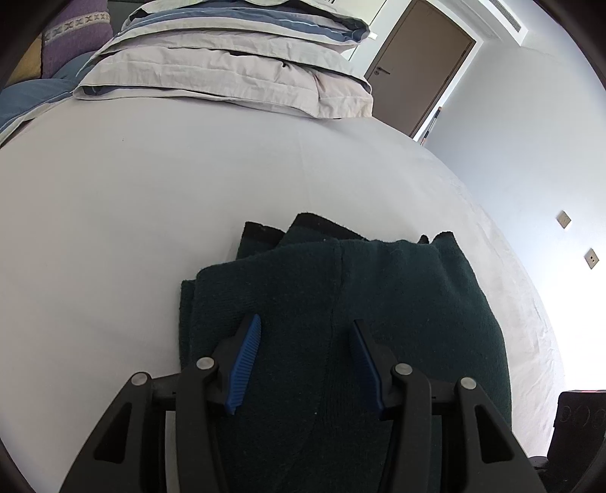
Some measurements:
Query: Distance of the spot at pixel (459, 131) from camera < 3000 millimeters?
Result: Yep
Query: Distance of the spot at pixel (244, 271) from camera < 95 millimeters?
Result: Nope
Query: Distance of the spot at pixel (338, 307) from camera < 90 millimeters?
Result: Nope
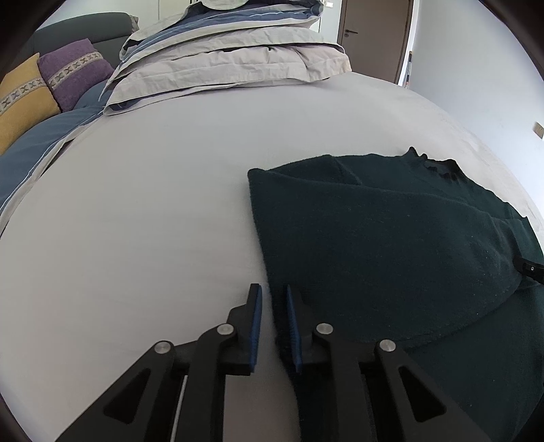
Query: Distance of the spot at pixel (192, 346) from camera < 92 millimeters?
Result: Yep
Query: Distance of the spot at pixel (410, 233) from camera < 61 millimeters?
Result: Nope
Query: Distance of the spot at pixel (141, 353) from camera < 220 millimeters?
Result: Yep
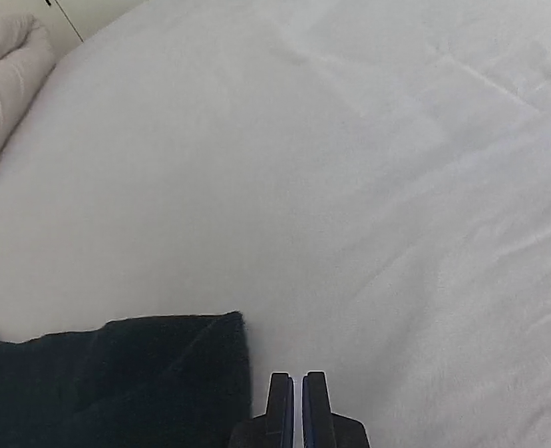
Query: Distance of the spot at pixel (209, 321) from camera < 100 millimeters?
Result: Nope
Query: Distance of the spot at pixel (486, 212) from camera < 300 millimeters?
Result: Yep
Query: Distance of the spot at pixel (318, 285) from camera < 300 millimeters?
Result: Yep
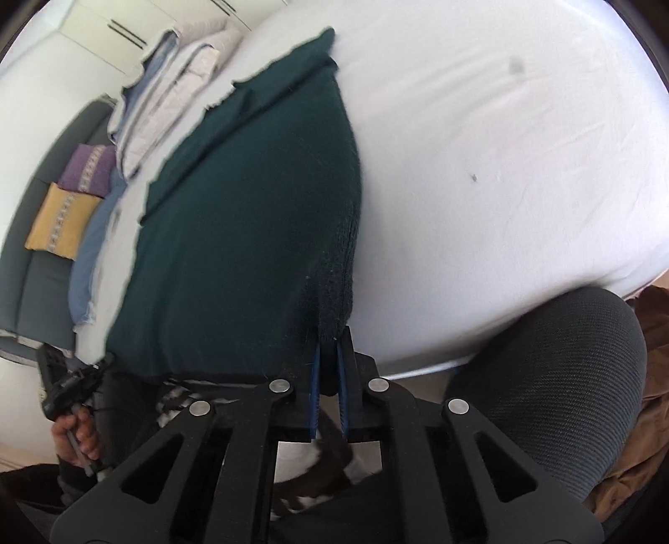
Query: Distance of the spot at pixel (332, 344) from camera < 90 millimeters?
Result: Nope
Query: Distance of the spot at pixel (503, 192) from camera < 300 millimeters?
Result: Yep
Query: Distance of the spot at pixel (411, 122) from camera < 100 millimeters?
Result: Nope
